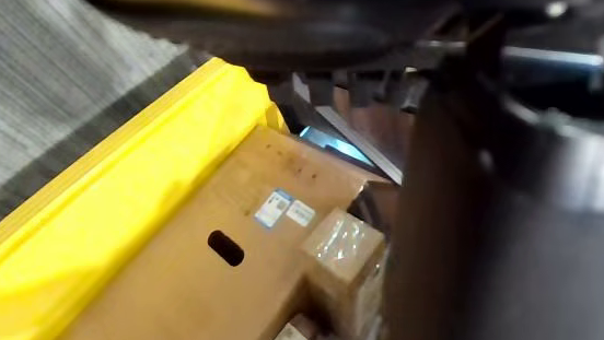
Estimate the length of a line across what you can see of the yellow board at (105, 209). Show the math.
True span ≈ 17.0 cm
Endpoints: (67, 169), (141, 247)
Span in the image = √((141 − 67)² + (247 − 169)²) = 108 px
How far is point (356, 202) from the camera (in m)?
0.50
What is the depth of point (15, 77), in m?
0.55
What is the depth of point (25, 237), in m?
0.43
